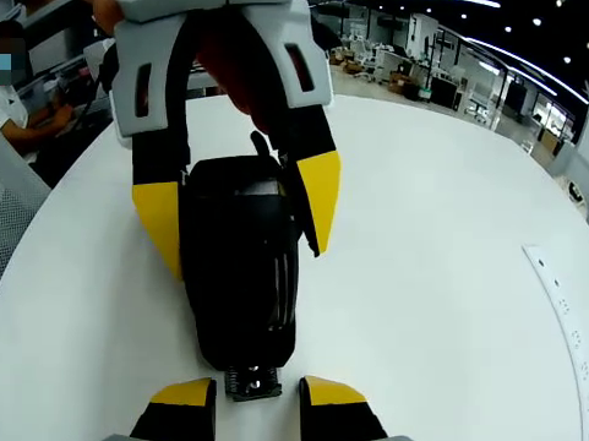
Between pixel (372, 64) and pixel (385, 270), the one that lies farther from the camera is pixel (372, 64).
In this photo, of pixel (341, 140) and pixel (337, 324), the more distant one is pixel (341, 140).
The Euclidean distance from pixel (101, 384) to pixel (385, 270) measures 20.2 cm.
From the viewpoint of this photo, pixel (414, 376) is 12.1 cm away.
Going straight from pixel (341, 140) to pixel (337, 324) covers 25.3 cm.
